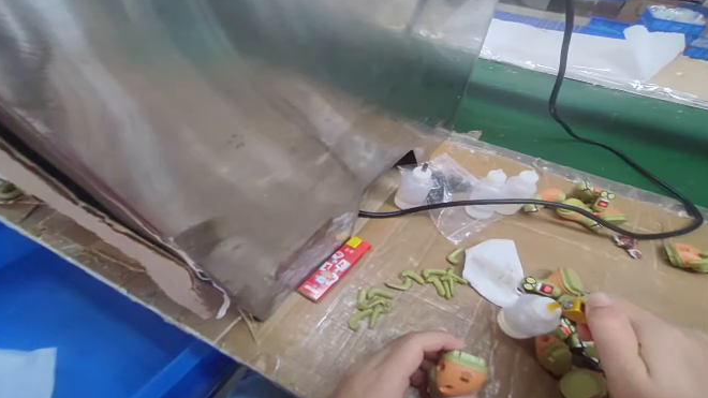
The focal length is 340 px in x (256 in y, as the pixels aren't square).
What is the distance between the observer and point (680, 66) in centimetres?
73.6

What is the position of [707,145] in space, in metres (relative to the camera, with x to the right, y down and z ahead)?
(0.623, -0.118, 0.503)

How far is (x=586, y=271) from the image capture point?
1.184 feet

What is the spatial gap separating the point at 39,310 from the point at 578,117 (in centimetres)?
97.1

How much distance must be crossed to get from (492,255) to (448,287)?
66 millimetres

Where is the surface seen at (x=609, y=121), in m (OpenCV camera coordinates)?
(0.480, -0.187, 0.551)

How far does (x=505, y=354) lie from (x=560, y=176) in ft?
0.986

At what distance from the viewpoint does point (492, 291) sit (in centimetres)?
34.5

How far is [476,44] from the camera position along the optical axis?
1.163ft

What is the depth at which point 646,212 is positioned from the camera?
0.407 meters

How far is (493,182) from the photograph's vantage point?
356 mm

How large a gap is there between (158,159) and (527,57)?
854 mm

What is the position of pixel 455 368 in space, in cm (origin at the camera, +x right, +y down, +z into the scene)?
(7.2, 15.2, 25.8)

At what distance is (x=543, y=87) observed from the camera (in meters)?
0.642

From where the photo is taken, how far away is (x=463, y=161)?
1.542ft

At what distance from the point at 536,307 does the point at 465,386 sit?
0.280 feet

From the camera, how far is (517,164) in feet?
1.524
